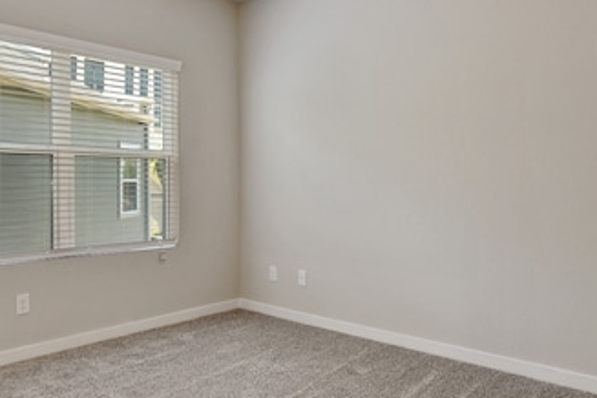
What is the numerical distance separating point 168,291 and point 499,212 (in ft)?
8.08

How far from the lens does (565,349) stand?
2828 mm

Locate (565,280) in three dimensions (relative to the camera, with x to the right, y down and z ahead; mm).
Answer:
(1436, 426, 2798)

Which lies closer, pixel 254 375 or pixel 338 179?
pixel 254 375

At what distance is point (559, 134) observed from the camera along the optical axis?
2.77m

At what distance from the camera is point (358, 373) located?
9.91 ft

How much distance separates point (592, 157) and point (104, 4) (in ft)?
10.6

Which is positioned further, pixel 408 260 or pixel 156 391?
pixel 408 260

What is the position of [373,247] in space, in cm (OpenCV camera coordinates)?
(53, 33, 362)

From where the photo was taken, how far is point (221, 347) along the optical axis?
3463 millimetres

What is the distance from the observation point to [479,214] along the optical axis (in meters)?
3.09

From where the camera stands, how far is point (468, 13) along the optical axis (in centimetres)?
307

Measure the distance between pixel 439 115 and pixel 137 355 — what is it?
2.45m

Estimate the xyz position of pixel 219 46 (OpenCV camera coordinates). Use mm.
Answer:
(-671, -1319, 4278)

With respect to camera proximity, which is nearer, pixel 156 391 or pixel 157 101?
pixel 156 391

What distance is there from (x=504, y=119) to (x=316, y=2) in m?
1.74

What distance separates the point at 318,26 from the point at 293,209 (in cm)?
144

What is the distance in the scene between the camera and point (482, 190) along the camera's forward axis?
3.07 metres

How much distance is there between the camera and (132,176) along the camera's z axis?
148 inches

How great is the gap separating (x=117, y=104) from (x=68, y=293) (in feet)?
4.36

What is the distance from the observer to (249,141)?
439 cm
